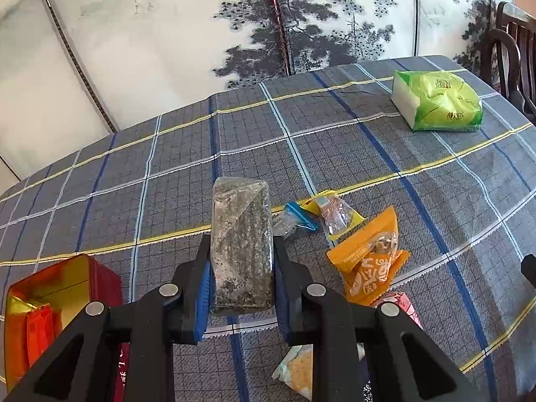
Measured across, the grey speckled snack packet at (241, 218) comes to 2.5 cm.
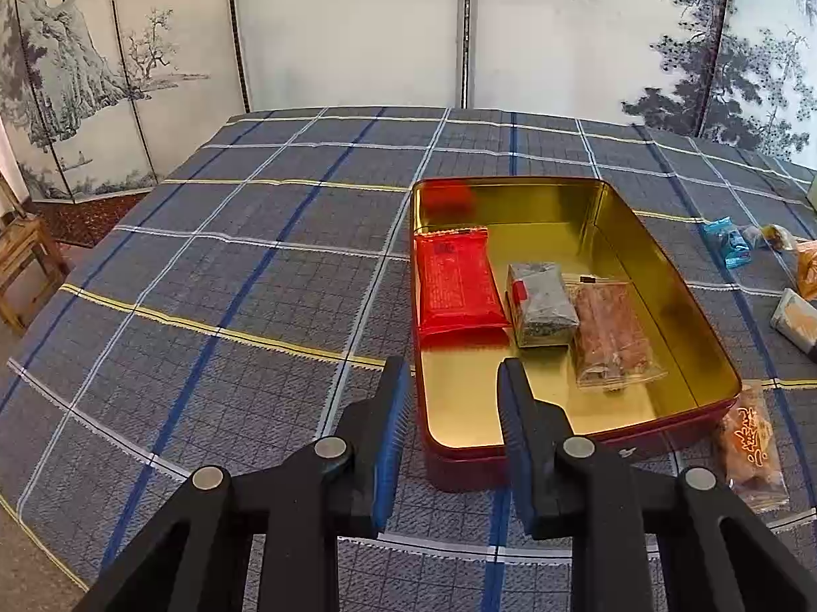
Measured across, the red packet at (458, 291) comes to 5.3 cm.
